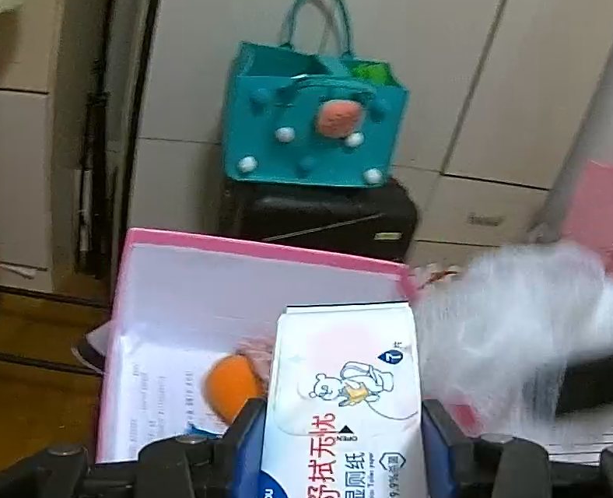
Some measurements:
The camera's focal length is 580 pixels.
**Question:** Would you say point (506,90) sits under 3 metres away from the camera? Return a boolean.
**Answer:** True

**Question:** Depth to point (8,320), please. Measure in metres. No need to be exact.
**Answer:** About 1.27 metres from the camera.

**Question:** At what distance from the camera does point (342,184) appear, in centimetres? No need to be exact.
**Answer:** It's about 104 centimetres away.

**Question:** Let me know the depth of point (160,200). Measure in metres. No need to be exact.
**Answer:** Point (160,200) sits about 1.17 metres away.

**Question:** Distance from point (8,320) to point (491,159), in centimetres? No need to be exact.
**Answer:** About 122 centimetres.

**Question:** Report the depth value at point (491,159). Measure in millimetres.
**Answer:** The camera is 1318 millimetres from point (491,159).

